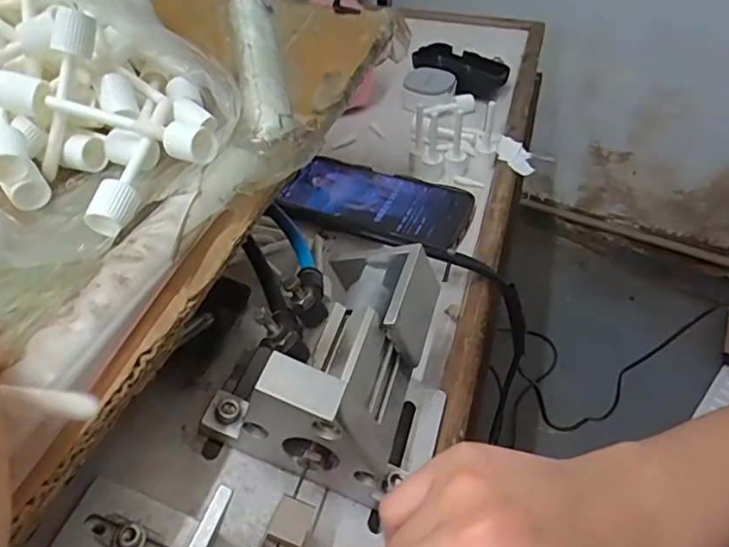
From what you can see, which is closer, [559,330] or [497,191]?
[497,191]

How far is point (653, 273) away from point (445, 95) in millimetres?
1095

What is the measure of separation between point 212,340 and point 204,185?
0.262 ft

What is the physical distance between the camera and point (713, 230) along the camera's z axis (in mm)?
1318

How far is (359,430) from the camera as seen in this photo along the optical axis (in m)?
0.25

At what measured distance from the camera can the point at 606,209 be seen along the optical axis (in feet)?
4.82

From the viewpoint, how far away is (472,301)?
0.41 metres

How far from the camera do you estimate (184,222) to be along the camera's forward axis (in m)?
0.25

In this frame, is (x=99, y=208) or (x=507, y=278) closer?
(x=99, y=208)

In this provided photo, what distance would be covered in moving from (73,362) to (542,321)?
1.35 m

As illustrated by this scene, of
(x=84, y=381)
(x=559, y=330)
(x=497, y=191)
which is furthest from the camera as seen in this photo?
(x=559, y=330)

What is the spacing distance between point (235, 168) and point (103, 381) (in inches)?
4.79

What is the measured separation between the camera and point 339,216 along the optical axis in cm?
47.8

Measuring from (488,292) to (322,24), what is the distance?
228mm

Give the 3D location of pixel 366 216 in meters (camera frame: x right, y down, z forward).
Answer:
(0.001, -0.048, 0.475)

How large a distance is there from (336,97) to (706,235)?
1.28 meters

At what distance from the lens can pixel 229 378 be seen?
30.7 centimetres

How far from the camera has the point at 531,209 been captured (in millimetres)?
1566

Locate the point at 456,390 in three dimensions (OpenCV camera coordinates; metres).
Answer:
(0.057, 0.073, 0.353)

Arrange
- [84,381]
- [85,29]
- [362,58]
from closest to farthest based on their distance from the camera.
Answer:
[84,381] → [85,29] → [362,58]

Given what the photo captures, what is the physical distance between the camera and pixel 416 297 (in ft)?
1.04

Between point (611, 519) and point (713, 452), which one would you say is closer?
point (611, 519)

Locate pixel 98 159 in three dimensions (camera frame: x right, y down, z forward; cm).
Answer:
(-13.8, -5.9, 29.2)
